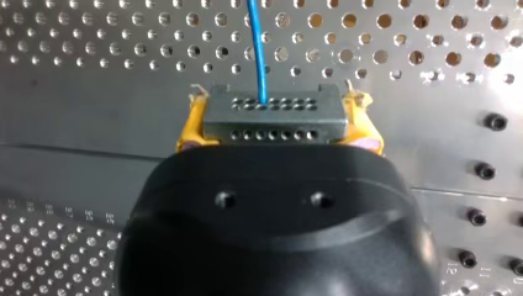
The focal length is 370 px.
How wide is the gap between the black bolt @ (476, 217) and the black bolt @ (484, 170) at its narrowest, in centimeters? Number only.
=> 2.1
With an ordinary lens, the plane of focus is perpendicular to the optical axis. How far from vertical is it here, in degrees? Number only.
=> 69
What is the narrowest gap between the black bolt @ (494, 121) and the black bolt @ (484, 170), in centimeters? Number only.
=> 2.1
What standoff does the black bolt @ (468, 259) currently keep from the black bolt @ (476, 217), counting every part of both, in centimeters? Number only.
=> 1.9
